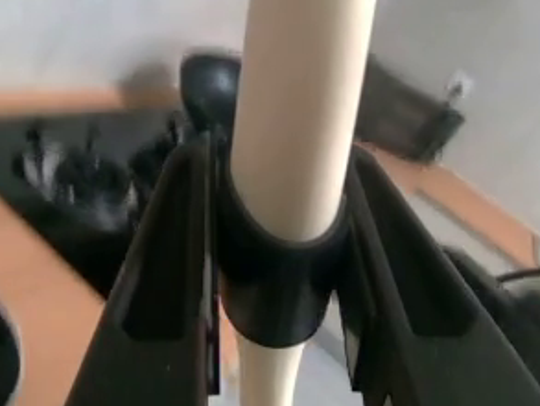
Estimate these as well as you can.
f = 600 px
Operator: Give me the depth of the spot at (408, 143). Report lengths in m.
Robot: 2.056
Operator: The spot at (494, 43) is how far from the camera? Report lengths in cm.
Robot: 209.7
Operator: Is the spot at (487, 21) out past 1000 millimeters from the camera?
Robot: yes
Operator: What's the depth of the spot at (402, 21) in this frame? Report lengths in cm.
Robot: 222.6
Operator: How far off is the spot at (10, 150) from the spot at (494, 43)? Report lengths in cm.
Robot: 176.0
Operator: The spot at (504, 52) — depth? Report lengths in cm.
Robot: 209.0
